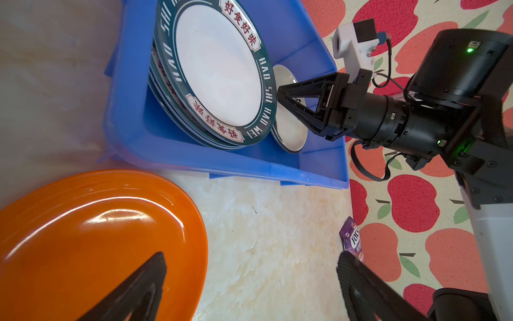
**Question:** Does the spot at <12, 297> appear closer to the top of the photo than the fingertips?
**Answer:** No.

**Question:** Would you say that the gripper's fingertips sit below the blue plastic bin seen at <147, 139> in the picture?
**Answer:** Yes.

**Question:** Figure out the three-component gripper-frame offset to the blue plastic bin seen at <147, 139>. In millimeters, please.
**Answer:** Left: 46 millimetres, up: 58 millimetres, forward: 14 millimetres.

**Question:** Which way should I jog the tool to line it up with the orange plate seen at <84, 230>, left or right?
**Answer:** Left.

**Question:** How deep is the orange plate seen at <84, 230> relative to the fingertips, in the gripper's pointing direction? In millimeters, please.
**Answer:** Approximately 30 millimetres.

